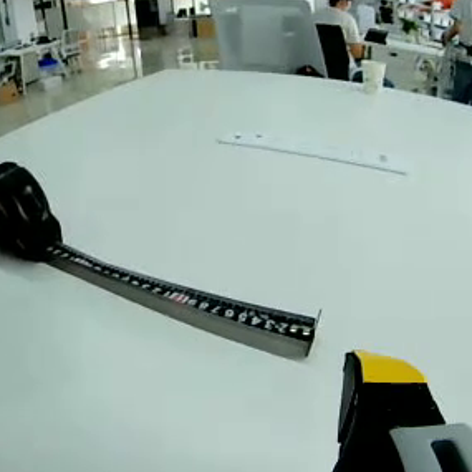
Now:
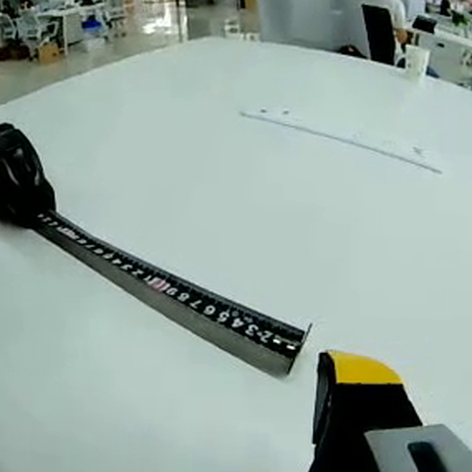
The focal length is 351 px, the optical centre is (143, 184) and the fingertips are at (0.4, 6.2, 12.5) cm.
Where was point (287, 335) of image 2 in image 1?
[301, 323]
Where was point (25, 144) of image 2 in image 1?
[32, 182]
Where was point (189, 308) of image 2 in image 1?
[210, 314]
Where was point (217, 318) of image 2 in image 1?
[237, 319]
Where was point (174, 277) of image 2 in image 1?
[192, 290]
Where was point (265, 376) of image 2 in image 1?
[284, 361]
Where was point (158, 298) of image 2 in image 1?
[178, 310]
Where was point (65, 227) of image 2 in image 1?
[77, 257]
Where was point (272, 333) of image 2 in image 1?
[287, 324]
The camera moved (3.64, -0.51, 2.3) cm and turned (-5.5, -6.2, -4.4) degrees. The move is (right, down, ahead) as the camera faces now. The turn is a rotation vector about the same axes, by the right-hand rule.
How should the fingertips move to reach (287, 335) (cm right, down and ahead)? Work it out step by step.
In image 1: (301, 323)
Lens distortion: too large to triangulate
Depth by eye ≈ 17.5 cm
Right of the camera ≈ 8.2 cm
Down from the camera ≈ 8.6 cm
From the fingertips = (right, down, depth) - fingertips = (8.2, 8.6, 17.5) - (0.4, 6.2, 12.5) = (7.8, 2.4, 5.0) cm
Between the fingers? no
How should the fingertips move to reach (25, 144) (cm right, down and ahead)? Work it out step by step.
In image 1: (32, 182)
Lens distortion: small
With the camera's turn undone = (32, 182) rotated by (5.5, 6.2, 4.4) degrees = (74, 142)
Shift in x = 74 - 25 = 49 px
Pixels from centre = 74 - 143 = -69 px
Depth = (focal length · move right - pixels from centre · move ahead) / shift = (351 · 3.64 - (-69) · 2.3) / 49 = (1277.64 - (-158.7)) / 49 = 1436.34 / 49 = 29.3 cm
Right of the camera ≈ -10.3 cm
Down from the camera ≈ -3.5 cm
From the fingertips = (right, down, depth) - fingertips = (-10.3, -3.5, 29.3) - (0.4, 6.2, 12.5) = (-10.7, -9.7, 16.8) cm
Between the fingers? no
